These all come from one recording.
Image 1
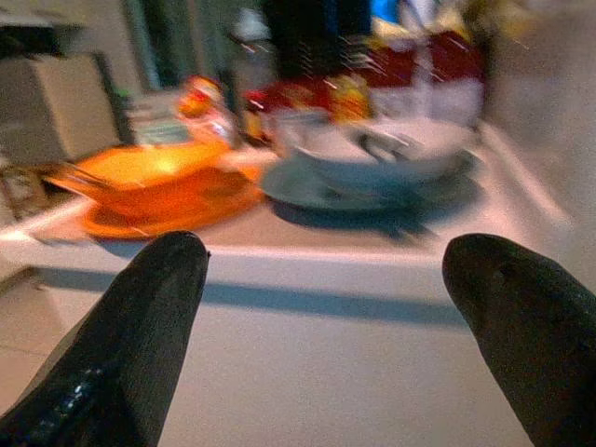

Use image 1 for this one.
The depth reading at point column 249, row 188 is 42 cm.
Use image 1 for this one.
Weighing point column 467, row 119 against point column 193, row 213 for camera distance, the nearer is point column 193, row 213.
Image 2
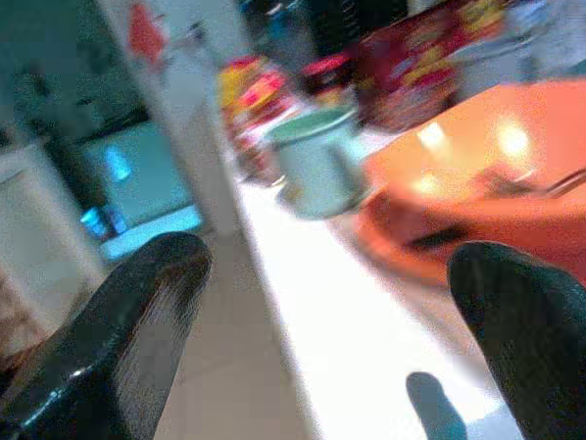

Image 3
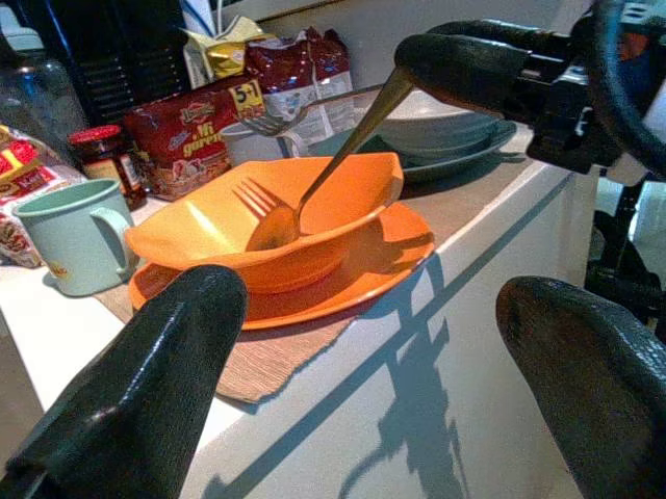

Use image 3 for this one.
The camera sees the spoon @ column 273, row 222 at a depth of 36 cm.
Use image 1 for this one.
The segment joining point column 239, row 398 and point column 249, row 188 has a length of 23 cm.
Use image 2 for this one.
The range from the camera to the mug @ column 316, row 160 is 32 cm.
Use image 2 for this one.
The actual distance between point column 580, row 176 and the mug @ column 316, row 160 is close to 18 cm.
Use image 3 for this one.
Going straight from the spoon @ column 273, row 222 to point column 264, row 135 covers 16 cm.
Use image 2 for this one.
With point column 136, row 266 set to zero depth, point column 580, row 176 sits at 17 cm.
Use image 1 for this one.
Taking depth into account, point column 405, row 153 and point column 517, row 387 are 34 cm apart.
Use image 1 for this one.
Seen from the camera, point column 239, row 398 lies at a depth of 41 cm.
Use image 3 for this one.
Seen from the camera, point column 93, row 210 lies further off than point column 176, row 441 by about 26 cm.
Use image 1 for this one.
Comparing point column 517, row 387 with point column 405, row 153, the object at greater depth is point column 405, row 153.
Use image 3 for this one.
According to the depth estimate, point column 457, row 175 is 43 cm from the camera.
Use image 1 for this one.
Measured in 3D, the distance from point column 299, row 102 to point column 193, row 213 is 31 cm.
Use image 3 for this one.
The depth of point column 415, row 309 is 31 cm.
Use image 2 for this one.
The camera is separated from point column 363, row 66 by 49 cm.
